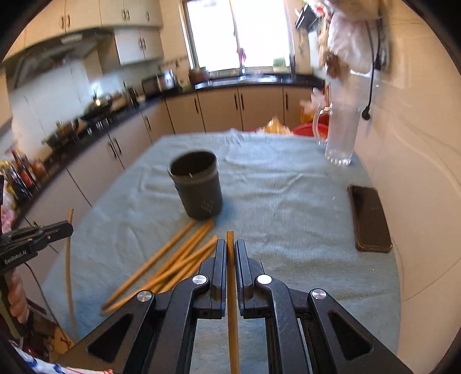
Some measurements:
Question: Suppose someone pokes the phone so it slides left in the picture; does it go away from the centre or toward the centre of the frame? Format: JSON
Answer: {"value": "toward the centre"}

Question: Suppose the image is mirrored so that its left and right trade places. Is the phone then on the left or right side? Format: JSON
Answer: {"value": "left"}

